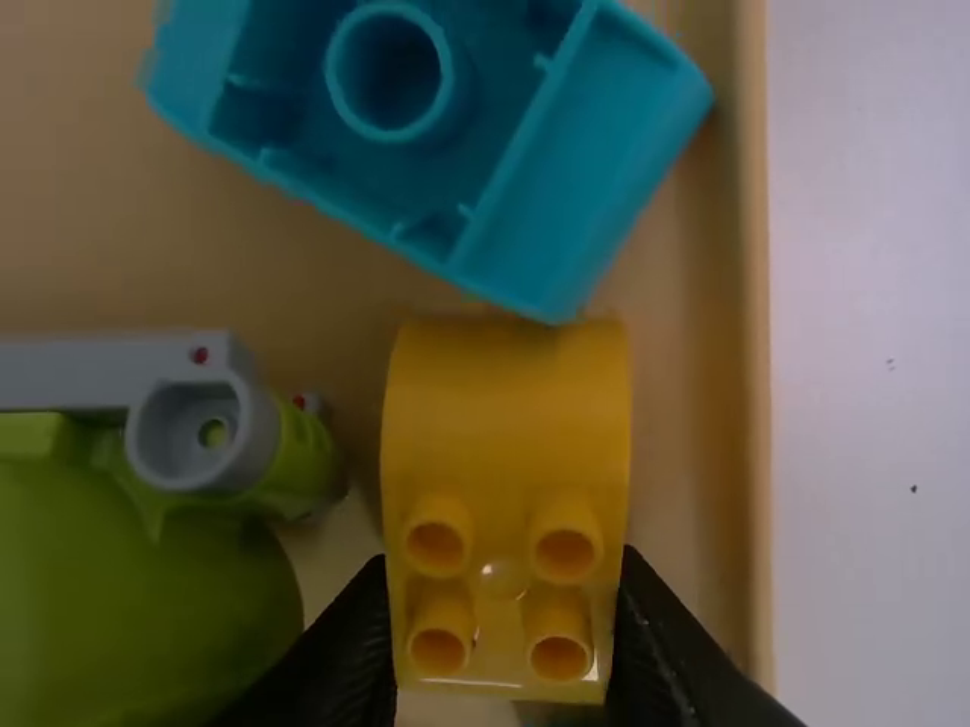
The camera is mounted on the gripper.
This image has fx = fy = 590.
(1) How much is the width of the yellow block near <506, 438>, in inches?
Solution: approximately 1.2 inches
(2) Report the longest visible dimension of the yellow block near <506, 438>. (Unit: inches)
Solution: approximately 2.1 inches
(3) If I'm looking through this camera, how far away is the blue block near <493, 137>, in inches?
Solution: approximately 2.6 inches
